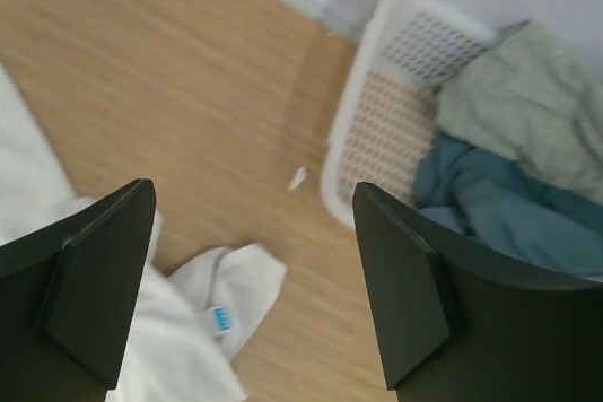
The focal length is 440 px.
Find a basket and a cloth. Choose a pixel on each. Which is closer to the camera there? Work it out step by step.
Basket: at (417, 42), depth ≈ 50.9 cm
Cloth: at (526, 104), depth ≈ 46.1 cm
Compare the depths: 46.1 < 50.9
Answer: cloth
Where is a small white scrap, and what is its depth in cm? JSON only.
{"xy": [300, 174], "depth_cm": 48.9}
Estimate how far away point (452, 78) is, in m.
0.485
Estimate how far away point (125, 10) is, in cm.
47.8
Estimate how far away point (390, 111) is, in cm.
53.7
